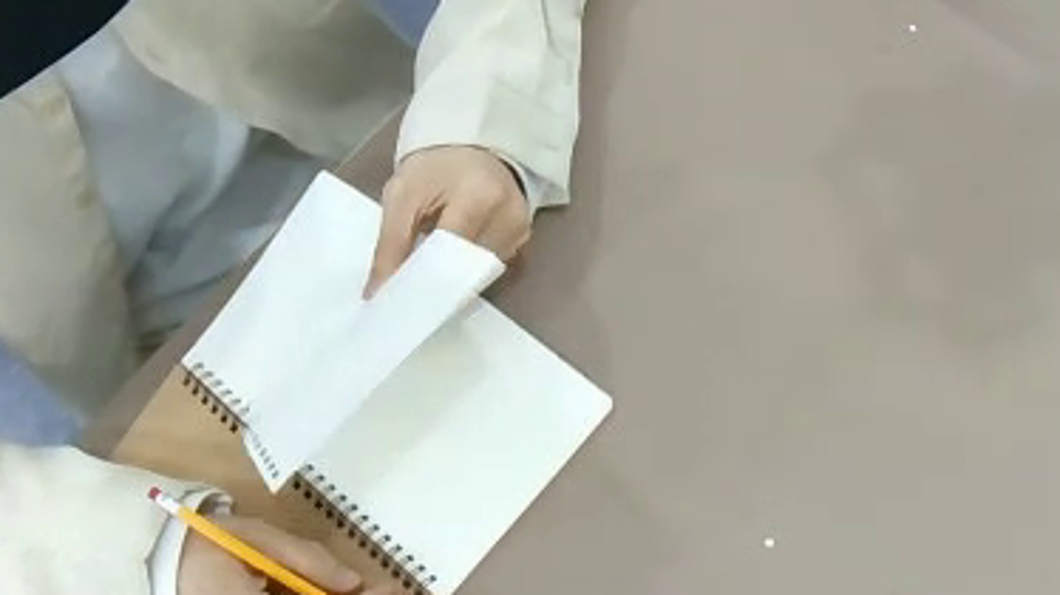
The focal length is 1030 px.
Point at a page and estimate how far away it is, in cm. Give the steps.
Pixel: (364, 318)
Opposite edges: (259, 453), (478, 247)
Size in pixels = √((478 - 259)² + (453 - 247)²) = 301 px
True size ≈ 15.1 cm
Depth = focal length × true size / size in pixels = 1030 × 15.1 / 301 = 51.7 cm
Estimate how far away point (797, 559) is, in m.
0.51
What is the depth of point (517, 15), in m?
0.56
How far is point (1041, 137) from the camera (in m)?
0.56
